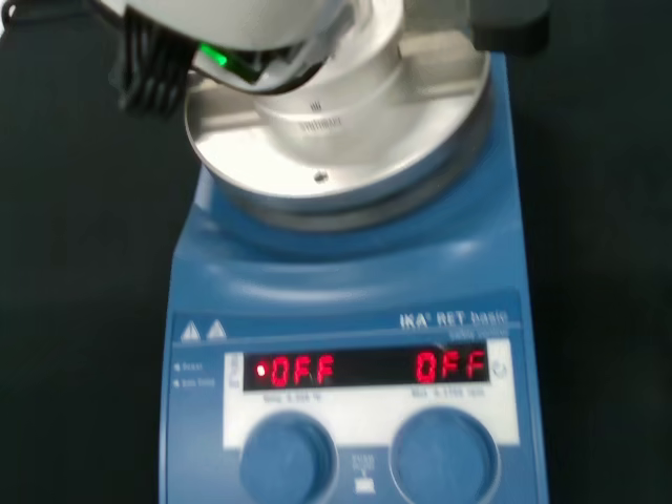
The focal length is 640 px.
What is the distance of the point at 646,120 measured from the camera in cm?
34.8

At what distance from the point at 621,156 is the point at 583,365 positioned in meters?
0.120

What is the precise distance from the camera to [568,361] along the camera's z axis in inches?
11.41

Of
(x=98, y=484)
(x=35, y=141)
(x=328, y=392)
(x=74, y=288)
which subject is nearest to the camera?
(x=328, y=392)

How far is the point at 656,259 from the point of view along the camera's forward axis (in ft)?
1.004

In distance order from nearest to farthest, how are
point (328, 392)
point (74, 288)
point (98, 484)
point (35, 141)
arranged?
point (328, 392) < point (98, 484) < point (74, 288) < point (35, 141)

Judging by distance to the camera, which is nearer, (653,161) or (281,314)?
(281,314)

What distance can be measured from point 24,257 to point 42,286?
0.029 metres

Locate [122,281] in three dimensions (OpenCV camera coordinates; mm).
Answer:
(-124, 17, 369)

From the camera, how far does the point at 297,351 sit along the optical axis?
0.259 meters

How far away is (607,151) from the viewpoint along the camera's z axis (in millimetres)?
343

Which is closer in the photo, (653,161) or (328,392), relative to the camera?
(328,392)

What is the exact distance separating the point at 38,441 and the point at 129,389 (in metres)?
0.052

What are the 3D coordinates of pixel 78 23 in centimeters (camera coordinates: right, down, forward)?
(-20.7, -18.3, 51.5)

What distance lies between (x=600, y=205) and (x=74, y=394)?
0.288 m

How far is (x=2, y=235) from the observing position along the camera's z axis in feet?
1.345

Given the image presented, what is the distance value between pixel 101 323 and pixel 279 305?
0.453ft

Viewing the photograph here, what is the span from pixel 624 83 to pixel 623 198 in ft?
0.262

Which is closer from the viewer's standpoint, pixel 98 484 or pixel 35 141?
pixel 98 484

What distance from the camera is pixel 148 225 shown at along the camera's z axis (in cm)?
38.8

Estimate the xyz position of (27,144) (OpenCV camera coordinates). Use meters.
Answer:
(-0.217, -0.076, 0.451)

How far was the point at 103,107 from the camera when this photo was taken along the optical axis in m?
0.454

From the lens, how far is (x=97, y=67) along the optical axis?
1.575ft
